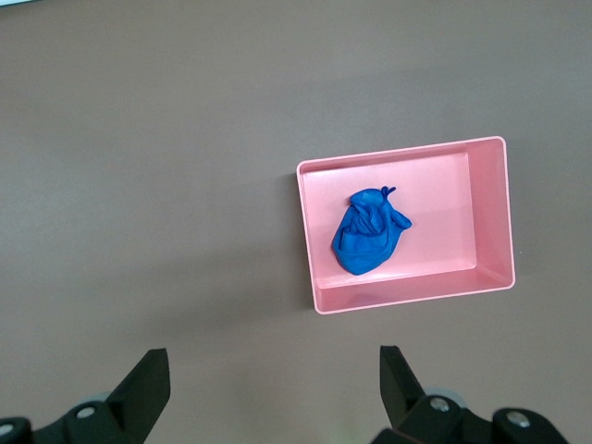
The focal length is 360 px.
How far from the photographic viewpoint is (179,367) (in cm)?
67.5

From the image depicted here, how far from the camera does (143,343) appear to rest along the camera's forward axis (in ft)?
2.194

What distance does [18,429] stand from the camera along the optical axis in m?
0.097

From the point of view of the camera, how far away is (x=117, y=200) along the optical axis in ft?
2.091

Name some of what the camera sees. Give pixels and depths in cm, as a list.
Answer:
- blue trash (370, 231): 61.1 cm
- pink bin (488, 213): 59.6 cm

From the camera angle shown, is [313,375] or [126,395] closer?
[126,395]

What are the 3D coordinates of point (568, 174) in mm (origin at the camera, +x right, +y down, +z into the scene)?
(486, -88, 637)

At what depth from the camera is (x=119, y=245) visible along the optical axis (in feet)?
2.122

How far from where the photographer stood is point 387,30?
1.991ft

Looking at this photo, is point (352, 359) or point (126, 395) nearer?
point (126, 395)

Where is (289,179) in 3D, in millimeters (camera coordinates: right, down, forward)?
(-16, -77, 636)

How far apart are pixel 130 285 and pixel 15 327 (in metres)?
0.236

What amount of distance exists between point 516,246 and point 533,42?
0.357 meters

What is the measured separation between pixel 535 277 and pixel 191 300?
63.8cm

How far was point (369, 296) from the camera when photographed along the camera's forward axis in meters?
0.602

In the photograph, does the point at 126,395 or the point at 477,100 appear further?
the point at 477,100

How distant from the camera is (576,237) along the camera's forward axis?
651 millimetres

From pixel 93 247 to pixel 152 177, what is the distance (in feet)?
0.556
